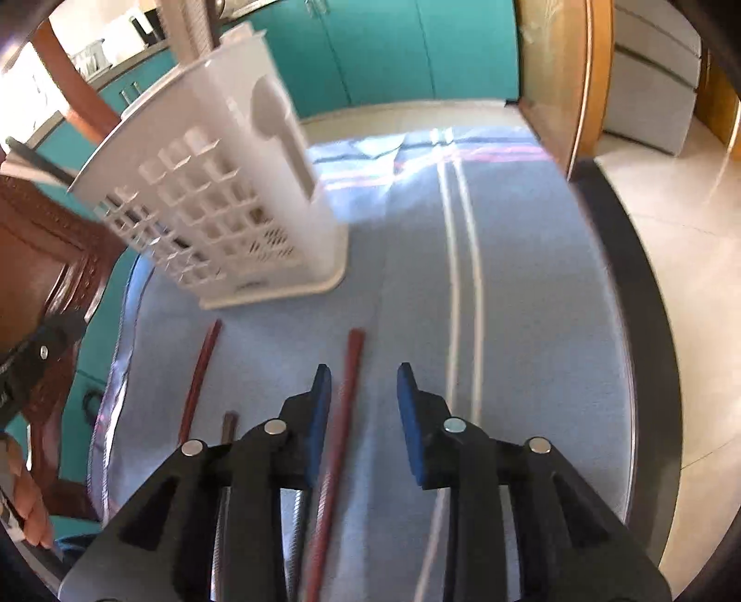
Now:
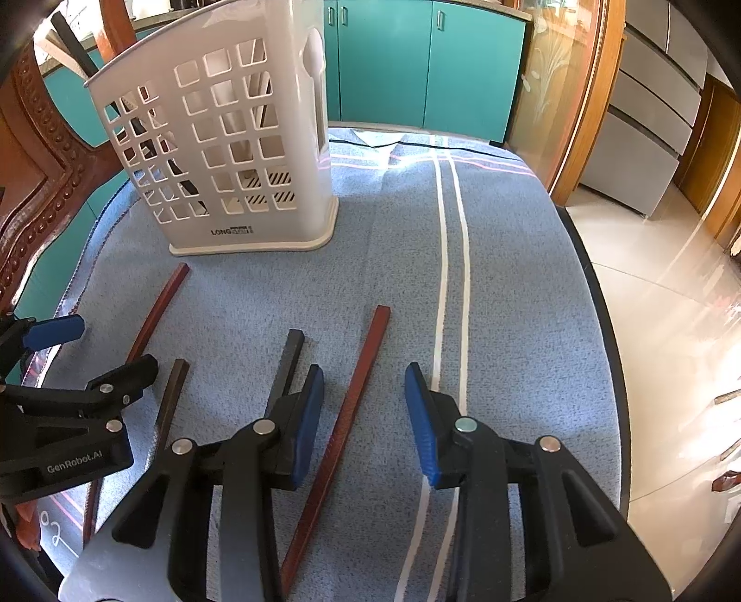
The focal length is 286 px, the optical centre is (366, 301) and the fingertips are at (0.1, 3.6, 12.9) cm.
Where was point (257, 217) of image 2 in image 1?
[268, 273]
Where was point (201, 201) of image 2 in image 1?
[213, 266]
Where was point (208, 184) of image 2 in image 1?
[214, 253]
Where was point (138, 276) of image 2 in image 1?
[177, 334]
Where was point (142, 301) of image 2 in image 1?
[186, 357]
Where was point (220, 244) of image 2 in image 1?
[244, 296]
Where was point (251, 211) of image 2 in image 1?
[261, 269]
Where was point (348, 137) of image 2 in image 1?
[348, 151]
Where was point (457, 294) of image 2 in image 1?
[470, 324]
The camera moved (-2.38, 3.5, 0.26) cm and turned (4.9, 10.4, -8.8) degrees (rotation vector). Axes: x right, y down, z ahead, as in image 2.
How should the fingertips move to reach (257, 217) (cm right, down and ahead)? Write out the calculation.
In image 1: (268, 273)
Lens distortion: too large to triangulate
Depth ≈ 15.8 cm
Right of the camera ≈ -6.6 cm
Down from the camera ≈ -5.0 cm
Offset = (right, down, depth) − fingertips = (-6.6, -5.0, 15.8) − (0.1, 3.6, 12.9) = (-6.7, -8.6, 2.9) cm
Between the fingers? no
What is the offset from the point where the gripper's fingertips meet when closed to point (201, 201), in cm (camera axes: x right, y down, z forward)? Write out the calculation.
In image 1: (213, 266)
Lens distortion: too large to triangulate
Depth ≈ 14.6 cm
Right of the camera ≈ -10.1 cm
Down from the camera ≈ -6.1 cm
Offset = (right, down, depth) − fingertips = (-10.1, -6.1, 14.6) − (0.1, 3.6, 12.9) = (-10.2, -9.7, 1.7) cm
Between the fingers? no
